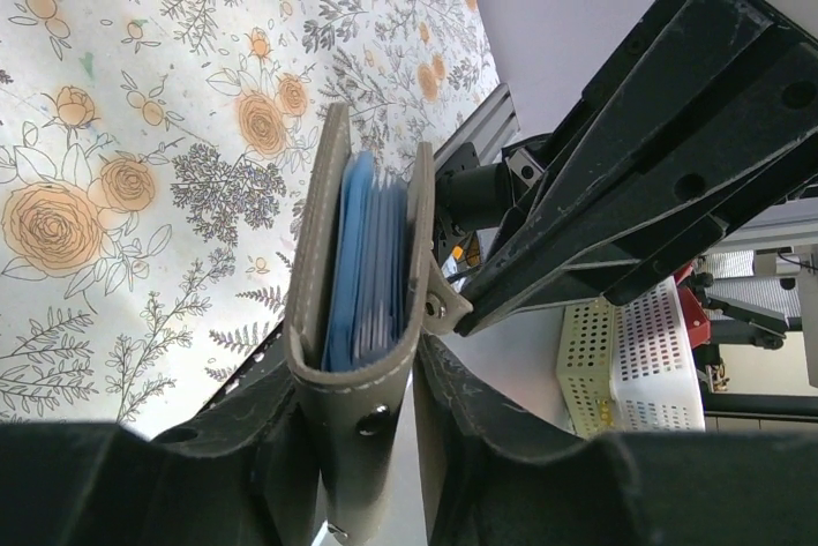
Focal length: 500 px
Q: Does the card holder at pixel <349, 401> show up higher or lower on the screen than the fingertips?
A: In the photo, the card holder at pixel <349, 401> appears lower than the fingertips.
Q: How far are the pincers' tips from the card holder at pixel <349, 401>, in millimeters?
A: Around 68 mm, I'd say.
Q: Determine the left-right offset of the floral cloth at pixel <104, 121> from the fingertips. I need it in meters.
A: 0.130 m to the left, more or less.
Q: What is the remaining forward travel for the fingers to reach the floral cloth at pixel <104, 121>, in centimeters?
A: It's 12.7 cm.
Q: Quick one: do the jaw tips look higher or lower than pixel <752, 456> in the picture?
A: In the picture, the jaw tips appear higher than pixel <752, 456>.
